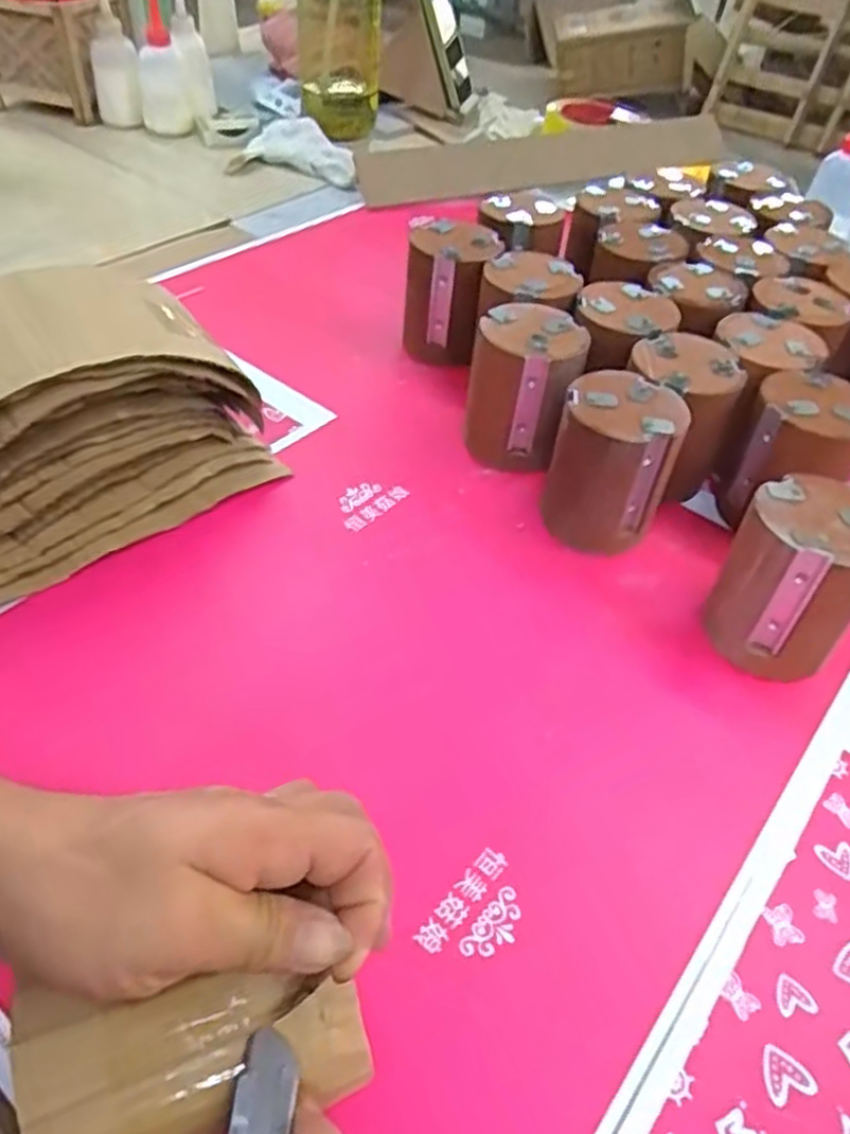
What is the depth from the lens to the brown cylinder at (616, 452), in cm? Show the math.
Edges: (641, 377), (577, 551)
Actual size across the view ≈ 12.8 cm
Size in pixels = √((641 - 577)² + (551 - 377)²) = 185 px
Focal length ≈ 790 px
Distance from the camera = focal length · actual size / size in pixels = 790 · 12.8 / 185 = 54.7 cm
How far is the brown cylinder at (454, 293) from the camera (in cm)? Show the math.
Edges: (456, 221), (448, 366)
Actual size across the view ≈ 12.7 cm
Size in pixels = √((456 - 448)² + (366 - 221)²) = 145 px
Distance from the camera = focal length · actual size / size in pixels = 790 · 12.7 / 145 = 69.2 cm
